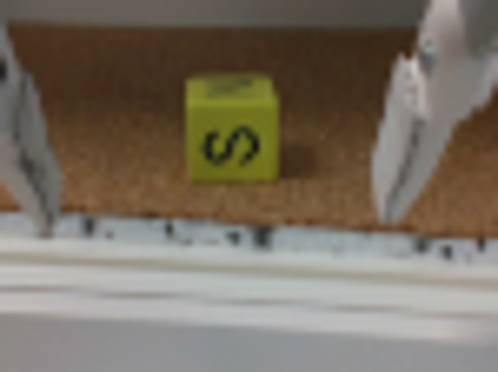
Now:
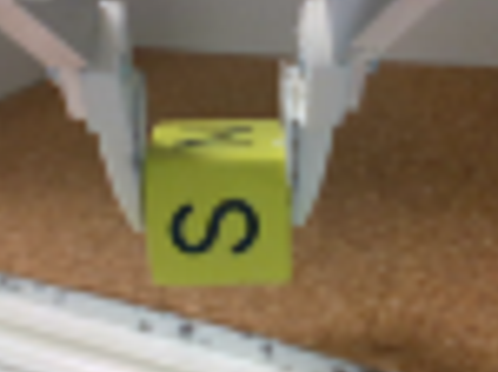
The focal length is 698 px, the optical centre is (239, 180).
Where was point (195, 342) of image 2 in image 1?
[98, 235]
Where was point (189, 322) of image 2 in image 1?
[91, 217]
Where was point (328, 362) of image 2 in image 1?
[224, 227]
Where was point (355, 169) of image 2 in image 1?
hidden
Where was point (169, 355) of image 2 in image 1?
[75, 249]
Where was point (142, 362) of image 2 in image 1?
[52, 256]
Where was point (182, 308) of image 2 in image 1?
[84, 205]
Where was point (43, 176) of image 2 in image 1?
out of view
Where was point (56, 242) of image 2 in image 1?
out of view
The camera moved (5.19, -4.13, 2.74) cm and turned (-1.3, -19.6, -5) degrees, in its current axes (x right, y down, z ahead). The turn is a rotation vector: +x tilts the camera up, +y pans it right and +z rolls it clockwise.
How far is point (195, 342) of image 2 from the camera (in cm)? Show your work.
Same point in image 1: (98, 235)
Lens distortion: small
Corrected for the turn = (98, 235) rotated by (1.3, 19.6, 5) degrees = (336, 217)
Disparity in x = 336 - 195 = 141 px
Pixels from centre = 336 - 239 = 97 px
Depth = (focal length × move right - pixels from centre × move ahead) / disparity = (698 × 5.19 - 97 × 2.74) / 141 = (3622.62 - 265.78) / 141 = 3356.84 / 141 = 23.8 cm
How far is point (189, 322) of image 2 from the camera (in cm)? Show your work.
Same point in image 1: (91, 217)
Lens distortion: small
Corrected for the turn = (91, 217) rotated by (1.3, 19.6, 5) degrees = (330, 198)
Disparity in x = 330 - 189 = 141 px
Pixels from centre = 330 - 239 = 91 px
Depth = (focal length × move right - pixels from centre × move ahead) / disparity = (698 × 5.19 - 91 × 2.74) / 141 = (3622.62 - 249.34) / 141 = 3373.28 / 141 = 23.9 cm
